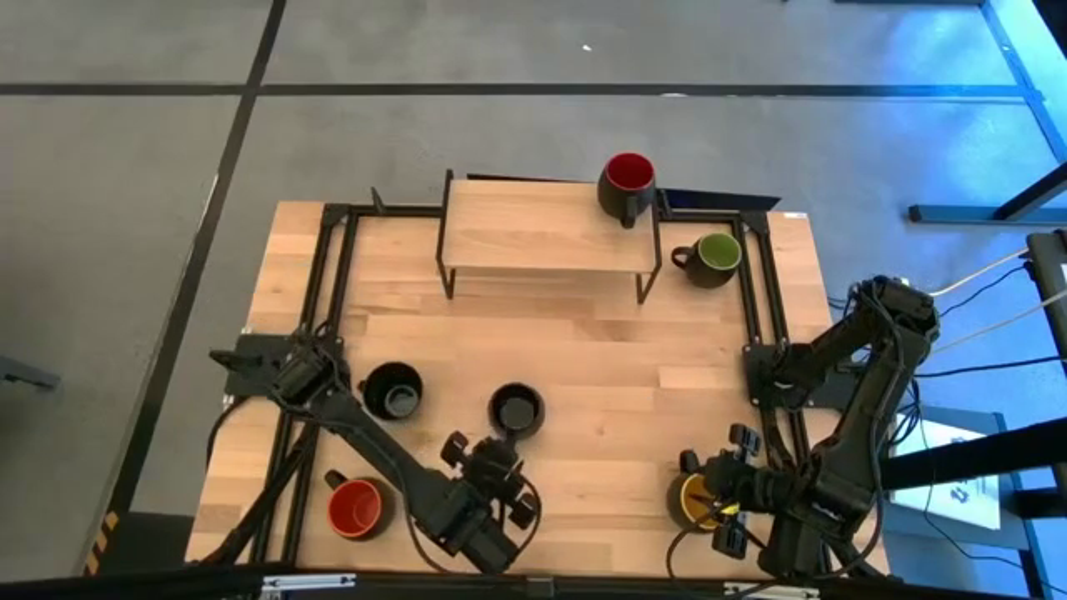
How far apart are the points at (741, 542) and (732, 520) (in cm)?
2.9
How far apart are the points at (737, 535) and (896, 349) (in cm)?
32.1
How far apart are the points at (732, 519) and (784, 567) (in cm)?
12.5
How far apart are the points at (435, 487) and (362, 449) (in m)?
0.104
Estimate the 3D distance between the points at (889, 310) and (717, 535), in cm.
37.2
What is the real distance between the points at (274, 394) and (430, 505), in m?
0.246
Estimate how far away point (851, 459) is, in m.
0.610
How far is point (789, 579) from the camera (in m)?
0.642
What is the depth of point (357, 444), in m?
0.648
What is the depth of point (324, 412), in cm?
64.2
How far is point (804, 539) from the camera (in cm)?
62.7
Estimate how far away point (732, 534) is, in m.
0.721
